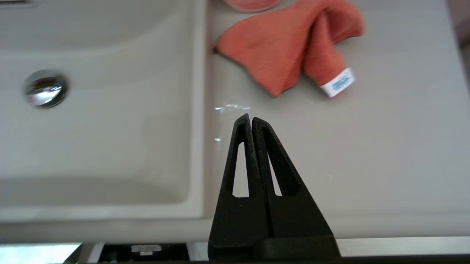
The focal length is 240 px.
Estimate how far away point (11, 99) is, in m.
0.420
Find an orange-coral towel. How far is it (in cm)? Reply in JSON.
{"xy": [290, 48], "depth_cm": 27.1}
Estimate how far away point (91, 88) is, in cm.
41.5
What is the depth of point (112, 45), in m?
0.428
